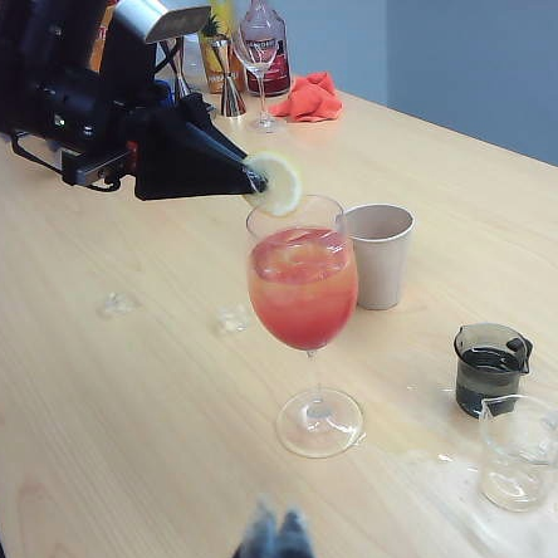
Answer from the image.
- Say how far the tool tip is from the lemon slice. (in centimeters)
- 31.4 cm.
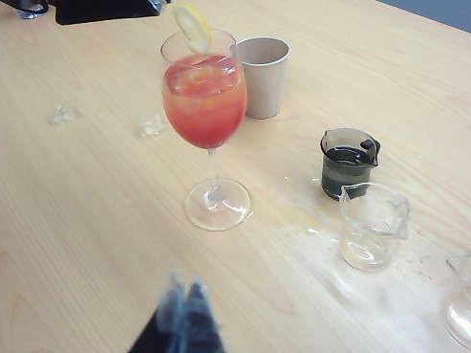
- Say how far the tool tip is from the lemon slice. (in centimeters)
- 31.2 cm.
